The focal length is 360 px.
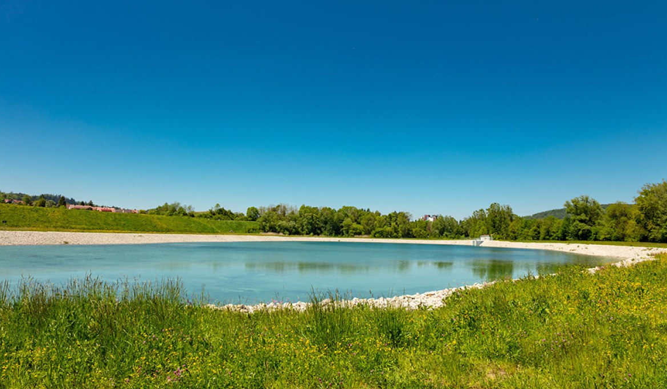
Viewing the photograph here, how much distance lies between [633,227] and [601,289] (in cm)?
6645

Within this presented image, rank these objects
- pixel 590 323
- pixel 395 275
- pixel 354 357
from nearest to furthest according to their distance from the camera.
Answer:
pixel 354 357, pixel 590 323, pixel 395 275

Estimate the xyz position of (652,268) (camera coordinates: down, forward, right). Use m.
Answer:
(2.82, 13.79, 12.17)

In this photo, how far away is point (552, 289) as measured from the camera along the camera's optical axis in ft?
32.5

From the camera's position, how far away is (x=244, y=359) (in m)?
4.96

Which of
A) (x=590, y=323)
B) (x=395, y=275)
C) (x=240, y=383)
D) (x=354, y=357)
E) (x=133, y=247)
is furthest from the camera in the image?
(x=133, y=247)

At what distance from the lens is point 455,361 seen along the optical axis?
493cm

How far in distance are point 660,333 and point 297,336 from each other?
5630 mm

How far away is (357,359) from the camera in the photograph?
509 centimetres

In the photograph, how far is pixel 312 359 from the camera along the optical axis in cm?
497

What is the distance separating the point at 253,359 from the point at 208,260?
92.6ft

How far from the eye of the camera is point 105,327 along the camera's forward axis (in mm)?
6290

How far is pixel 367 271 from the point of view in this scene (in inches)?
1043

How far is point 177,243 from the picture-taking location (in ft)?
198

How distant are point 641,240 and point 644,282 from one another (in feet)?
214

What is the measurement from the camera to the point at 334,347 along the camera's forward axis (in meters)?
5.73

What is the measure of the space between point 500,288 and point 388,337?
22.2 feet

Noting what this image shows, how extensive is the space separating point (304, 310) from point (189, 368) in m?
4.00

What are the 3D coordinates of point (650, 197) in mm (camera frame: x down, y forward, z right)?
(535, 58896, 51610)

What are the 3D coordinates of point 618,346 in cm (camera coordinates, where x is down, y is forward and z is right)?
(214, 510, 402)

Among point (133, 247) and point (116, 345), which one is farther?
point (133, 247)

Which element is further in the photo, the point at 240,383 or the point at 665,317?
the point at 665,317

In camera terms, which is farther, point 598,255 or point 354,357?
point 598,255
